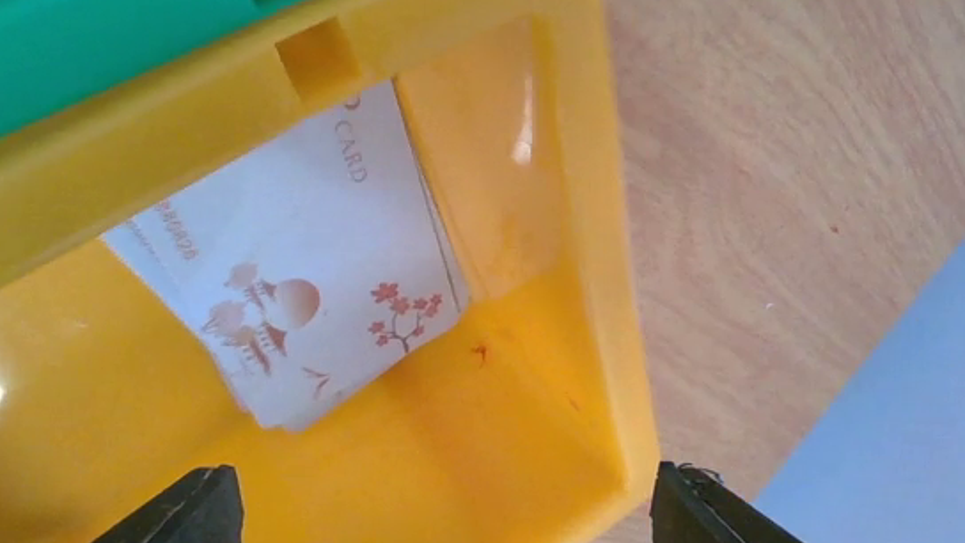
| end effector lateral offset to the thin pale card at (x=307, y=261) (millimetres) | 29 to the left |
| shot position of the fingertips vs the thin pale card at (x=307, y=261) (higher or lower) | lower |
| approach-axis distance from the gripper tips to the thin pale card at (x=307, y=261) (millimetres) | 60 |
